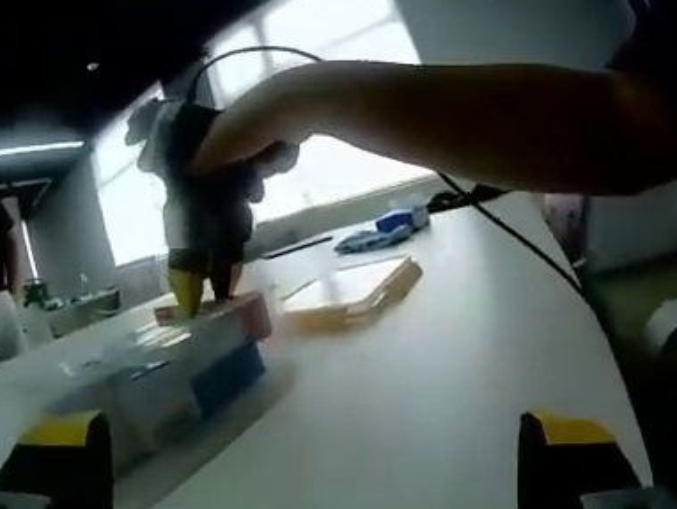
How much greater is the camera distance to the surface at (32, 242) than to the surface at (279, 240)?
1.82 m

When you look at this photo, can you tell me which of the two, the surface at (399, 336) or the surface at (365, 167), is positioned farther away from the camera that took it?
The surface at (365, 167)

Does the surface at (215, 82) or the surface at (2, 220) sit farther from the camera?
The surface at (215, 82)

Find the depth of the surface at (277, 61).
2.50 m

